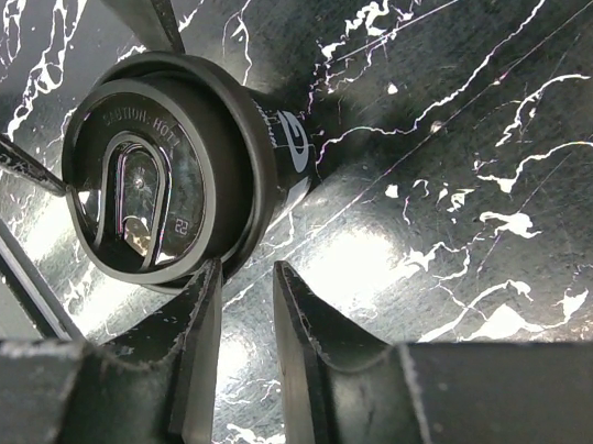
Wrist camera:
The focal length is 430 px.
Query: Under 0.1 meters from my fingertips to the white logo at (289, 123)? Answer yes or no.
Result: yes
